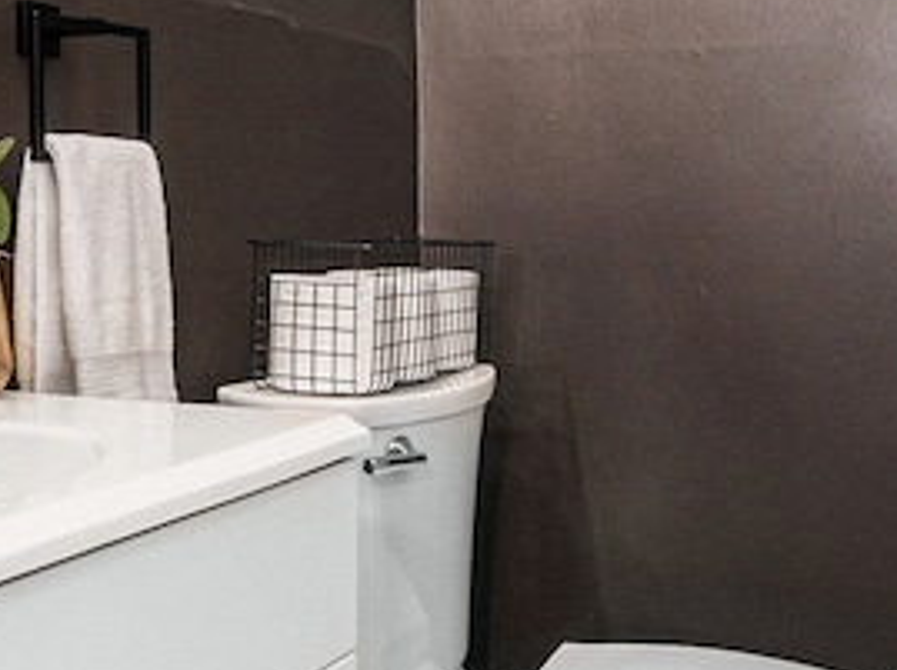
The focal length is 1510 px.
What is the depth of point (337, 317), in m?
1.69
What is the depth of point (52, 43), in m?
1.48
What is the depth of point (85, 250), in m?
1.45
